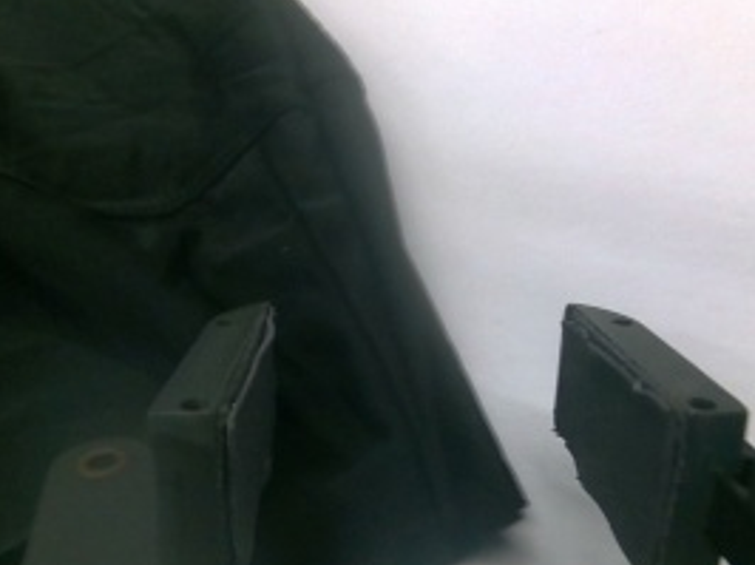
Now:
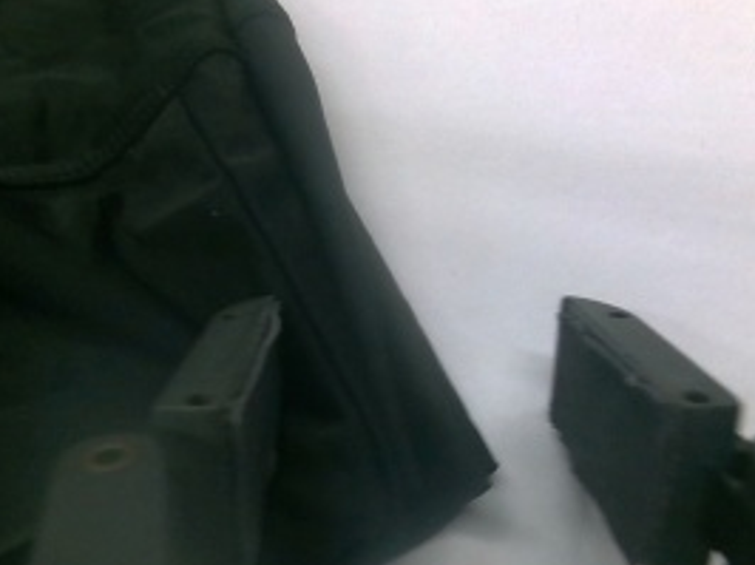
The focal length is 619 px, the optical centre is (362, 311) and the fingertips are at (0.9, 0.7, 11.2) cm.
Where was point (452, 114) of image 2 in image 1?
[506, 167]
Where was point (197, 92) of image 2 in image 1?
[274, 142]
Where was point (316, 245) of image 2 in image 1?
[373, 285]
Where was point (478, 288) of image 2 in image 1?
[522, 336]
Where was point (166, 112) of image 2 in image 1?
[245, 158]
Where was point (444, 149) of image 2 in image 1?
[497, 200]
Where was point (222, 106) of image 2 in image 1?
[297, 156]
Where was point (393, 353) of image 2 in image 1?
[439, 392]
